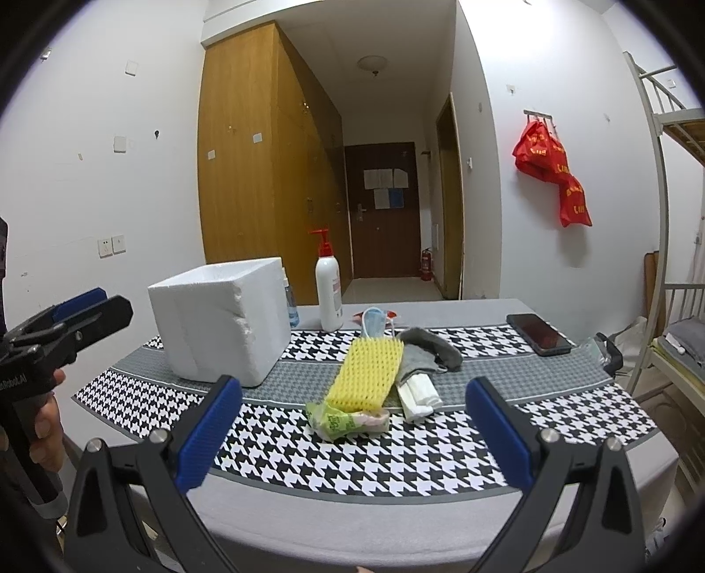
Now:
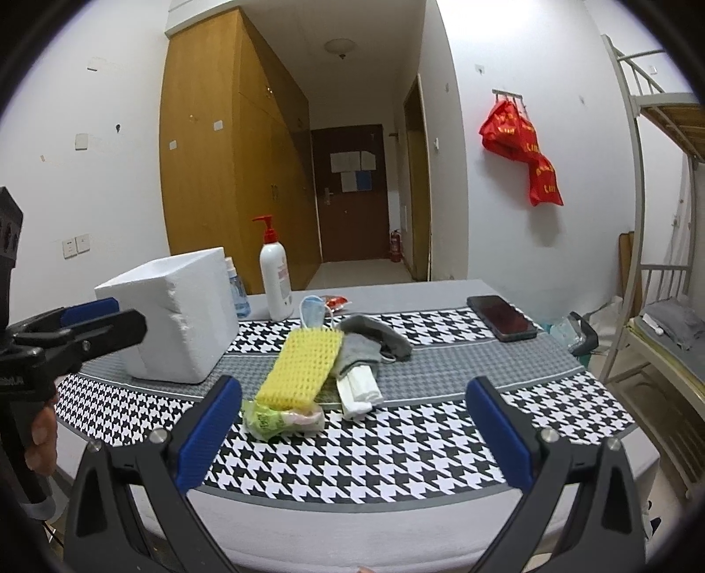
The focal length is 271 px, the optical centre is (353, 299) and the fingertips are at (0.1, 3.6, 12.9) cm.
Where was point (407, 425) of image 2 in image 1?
[463, 427]
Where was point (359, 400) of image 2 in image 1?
[421, 404]
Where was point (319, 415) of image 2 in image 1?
[385, 417]
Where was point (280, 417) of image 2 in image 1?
[351, 418]
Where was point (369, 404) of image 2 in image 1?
[430, 408]
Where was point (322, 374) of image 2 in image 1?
[390, 380]
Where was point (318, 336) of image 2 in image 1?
[382, 344]
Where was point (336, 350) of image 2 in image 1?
[400, 358]
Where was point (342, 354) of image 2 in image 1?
[403, 362]
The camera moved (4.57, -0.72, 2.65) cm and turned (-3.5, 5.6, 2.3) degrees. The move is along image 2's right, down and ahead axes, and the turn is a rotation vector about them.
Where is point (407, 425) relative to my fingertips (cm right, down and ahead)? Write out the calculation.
In image 1: (463, 427)
Lens distortion: too large to triangulate
Depth ≈ 25.1 cm
Right of the camera ≈ 5.6 cm
Down from the camera ≈ 12.7 cm
From the fingertips = (right, down, depth) - fingertips = (5.6, 12.7, 25.1) - (0.1, 3.6, 12.9) = (5.5, 9.1, 12.2) cm
Between the fingers? no
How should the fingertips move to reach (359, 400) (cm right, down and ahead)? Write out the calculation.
In image 1: (421, 404)
Lens distortion: too large to triangulate
Depth ≈ 26.6 cm
Right of the camera ≈ 0.7 cm
Down from the camera ≈ 10.4 cm
From the fingertips = (right, down, depth) - fingertips = (0.7, 10.4, 26.6) - (0.1, 3.6, 12.9) = (0.6, 6.8, 13.7) cm
Between the fingers? no
